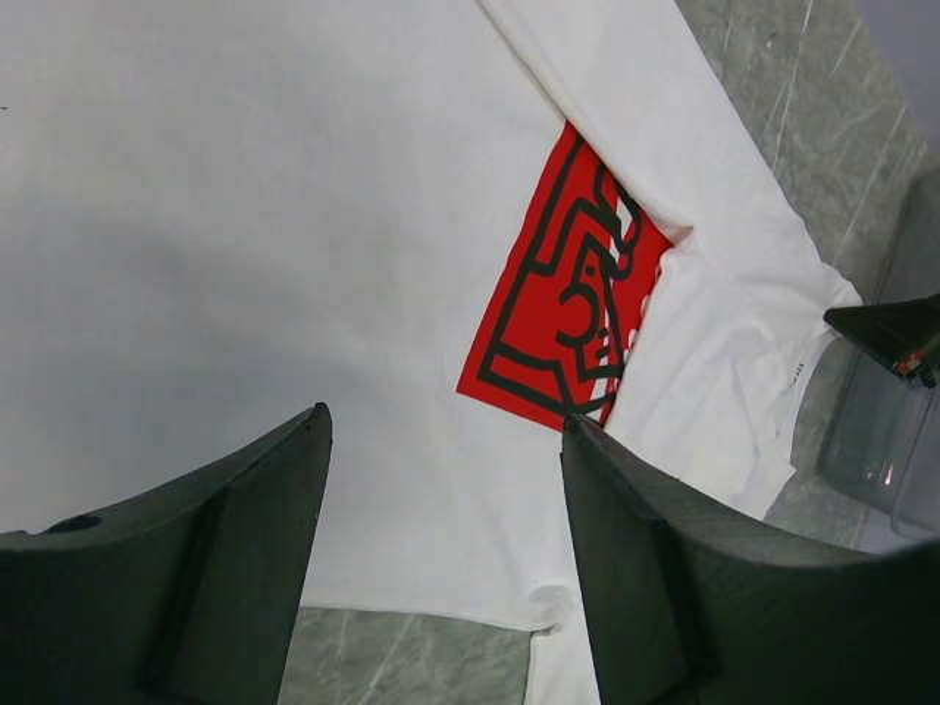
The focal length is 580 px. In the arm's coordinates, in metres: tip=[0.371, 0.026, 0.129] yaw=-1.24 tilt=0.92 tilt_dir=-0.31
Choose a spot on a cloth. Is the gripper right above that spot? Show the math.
Cloth: pixel (266, 204)
Going straight down, the gripper lands at: (285, 355)
Gap right in the image ~ -0.006 m
Gap up in the image ~ 0.060 m
Image right, in the arm's axes = (cos(yaw), sin(yaw)) = (cos(-1.24), sin(-1.24)) = (0.325, -0.946)
Image up, in the arm's axes = (-sin(yaw), cos(yaw)) = (0.946, 0.325)
Move = gap right * image right + gap up * image up = -0.006 * (0.325, -0.946) + 0.060 * (0.946, 0.325) = (0.055, 0.025) m
Goal = tip + move = (0.371, 0.026) + (0.055, 0.025) = (0.426, 0.051) m
Length of the move = sqrt(0.055**2 + 0.025**2) = 0.060 m
Lined up (within 0.02 m)? 0.060 >= 0.02, so no
